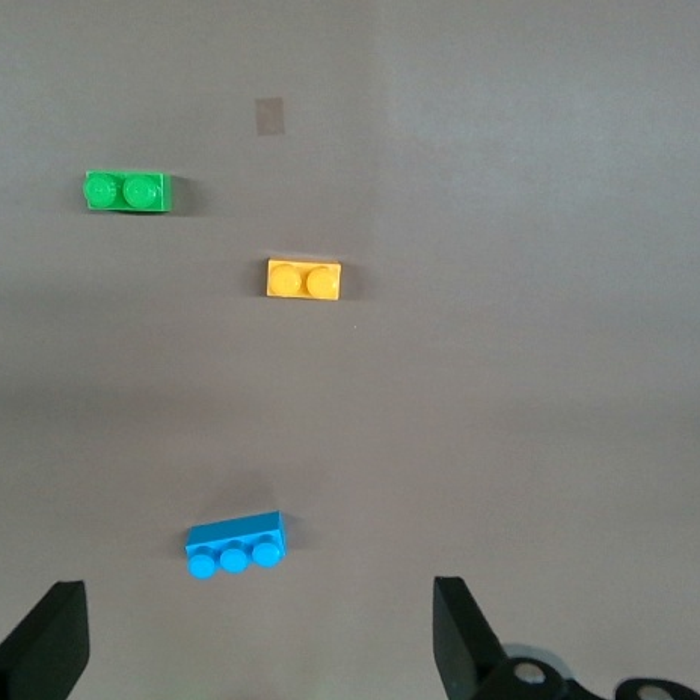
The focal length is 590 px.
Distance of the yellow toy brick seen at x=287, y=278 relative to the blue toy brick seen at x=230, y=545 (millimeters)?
263 mm.
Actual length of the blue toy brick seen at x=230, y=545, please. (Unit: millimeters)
95 mm.
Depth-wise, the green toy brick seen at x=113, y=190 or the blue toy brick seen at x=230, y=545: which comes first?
The green toy brick.
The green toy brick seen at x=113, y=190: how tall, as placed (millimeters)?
52 mm.
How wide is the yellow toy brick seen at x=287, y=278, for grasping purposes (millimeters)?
31 mm.
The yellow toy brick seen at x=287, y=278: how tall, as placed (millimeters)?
40 mm.
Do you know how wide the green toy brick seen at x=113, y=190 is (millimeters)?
31 mm.
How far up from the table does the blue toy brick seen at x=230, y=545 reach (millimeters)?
50 mm.
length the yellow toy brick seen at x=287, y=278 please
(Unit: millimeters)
60 mm.
